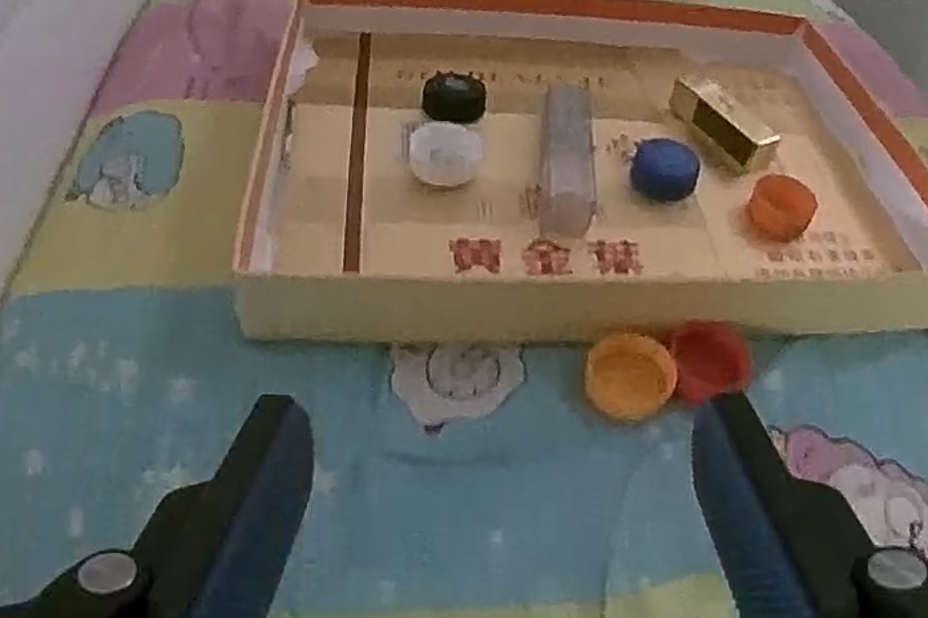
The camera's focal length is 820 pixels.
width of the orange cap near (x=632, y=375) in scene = 3.1cm
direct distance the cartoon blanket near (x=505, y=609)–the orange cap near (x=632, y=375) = 9.5cm
